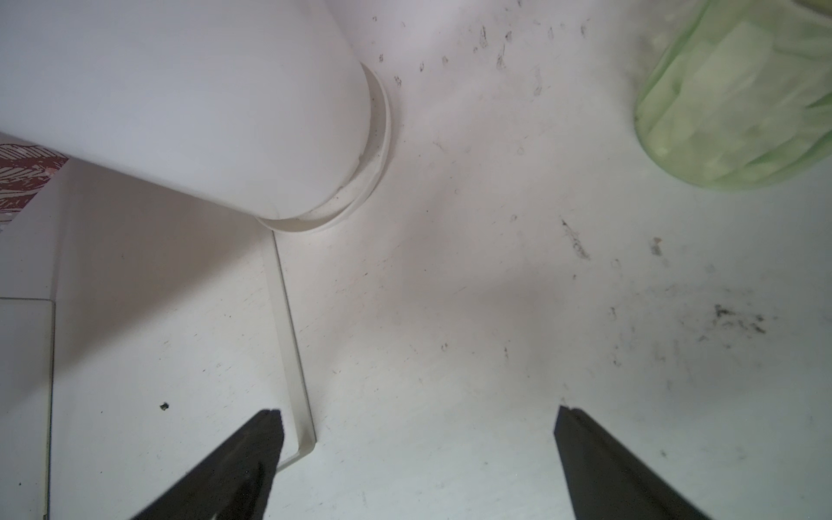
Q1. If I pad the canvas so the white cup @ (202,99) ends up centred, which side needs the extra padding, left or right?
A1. Left.

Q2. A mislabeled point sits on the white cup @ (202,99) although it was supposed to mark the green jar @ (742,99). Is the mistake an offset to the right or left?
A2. Left.

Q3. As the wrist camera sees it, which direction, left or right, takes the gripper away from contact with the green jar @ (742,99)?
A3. Left.

